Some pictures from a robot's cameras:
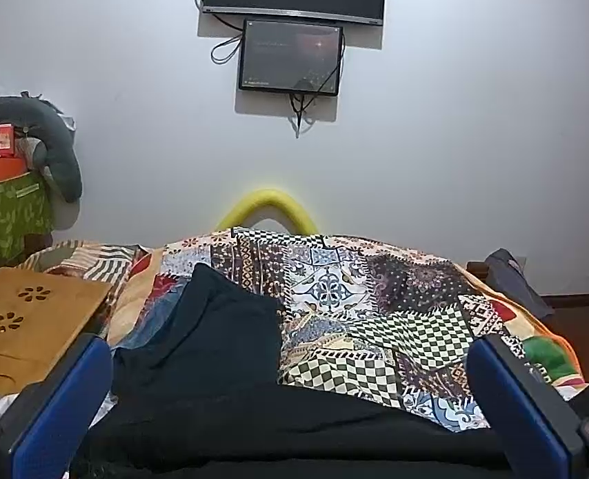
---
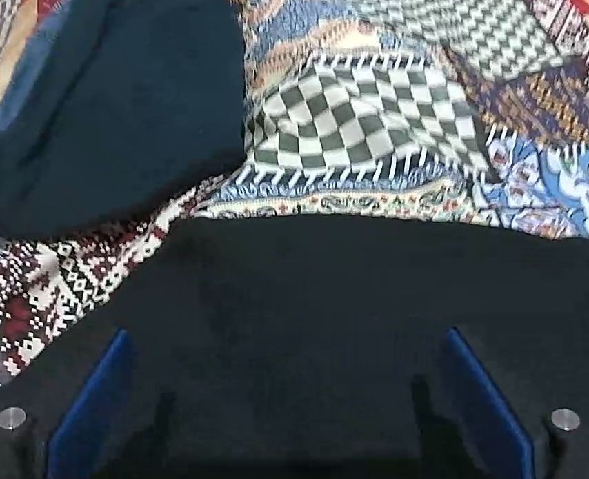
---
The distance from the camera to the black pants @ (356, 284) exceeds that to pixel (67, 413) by 10 cm.
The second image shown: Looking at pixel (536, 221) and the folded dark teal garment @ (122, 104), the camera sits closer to pixel (536, 221).
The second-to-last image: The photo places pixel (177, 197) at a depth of 178 cm.
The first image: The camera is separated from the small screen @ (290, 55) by 155 cm.
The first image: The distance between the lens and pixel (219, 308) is 77 cm.
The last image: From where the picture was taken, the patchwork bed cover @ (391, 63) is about 30 cm away.
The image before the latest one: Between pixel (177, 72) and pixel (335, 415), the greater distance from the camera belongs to pixel (177, 72).
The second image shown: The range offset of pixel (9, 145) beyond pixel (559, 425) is 23 cm.
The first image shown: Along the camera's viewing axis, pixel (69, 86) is 160 cm out.
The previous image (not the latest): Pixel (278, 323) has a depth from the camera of 80 cm.
